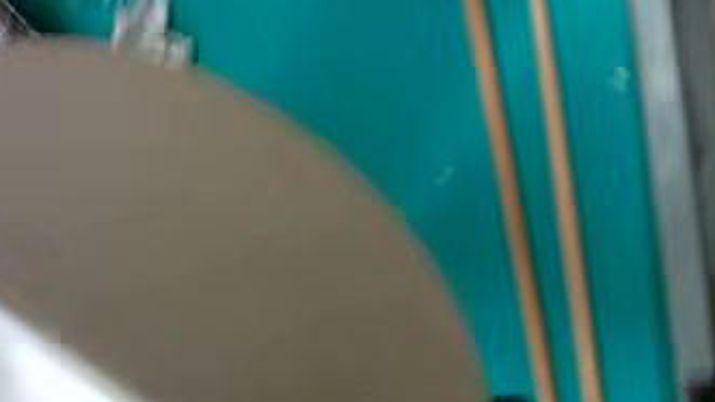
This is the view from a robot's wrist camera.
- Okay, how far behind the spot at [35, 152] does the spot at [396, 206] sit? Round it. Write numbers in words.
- twenty-four centimetres
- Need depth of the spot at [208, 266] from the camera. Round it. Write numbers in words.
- seven centimetres
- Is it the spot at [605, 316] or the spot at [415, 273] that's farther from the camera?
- the spot at [605, 316]
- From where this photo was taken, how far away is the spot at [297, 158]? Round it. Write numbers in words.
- nine centimetres
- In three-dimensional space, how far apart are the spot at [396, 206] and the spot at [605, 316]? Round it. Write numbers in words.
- ten centimetres
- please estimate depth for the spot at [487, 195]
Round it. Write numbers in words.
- twenty-nine centimetres
